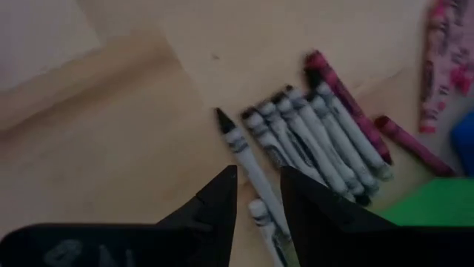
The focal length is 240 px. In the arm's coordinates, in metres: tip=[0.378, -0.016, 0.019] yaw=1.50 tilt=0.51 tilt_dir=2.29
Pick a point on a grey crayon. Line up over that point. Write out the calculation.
Grey crayon: at (241, 144)
Spot straight below the gripper: (244, 171)
Offset right in the image ~ -0.003 m
Offset up in the image ~ 0.015 m
Image right, in the arm's axes = (cos(yaw), sin(yaw)) = (cos(1.50), sin(1.50)) = (0.071, 0.997)
Image up, in the arm's axes = (-sin(yaw), cos(yaw)) = (-0.997, 0.071)
Move = offset right * image right + offset up * image up = -0.003 * (0.071, 0.997) + 0.015 * (-0.997, 0.071) = (-0.015, -0.002) m
Goal = tip + move = (0.378, -0.016) + (-0.015, -0.002) = (0.363, -0.018) m
Length of the move = sqrt((-0.015)**2 + (-0.002)**2) = 0.015 m
Lined up to begin with (within 0.02 m)? 0.015 < 0.02, so yes
